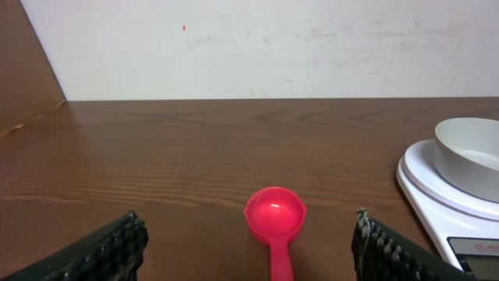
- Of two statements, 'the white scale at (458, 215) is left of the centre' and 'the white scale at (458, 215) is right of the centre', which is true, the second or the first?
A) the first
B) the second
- B
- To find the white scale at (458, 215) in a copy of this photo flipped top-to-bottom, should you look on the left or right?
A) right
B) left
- A
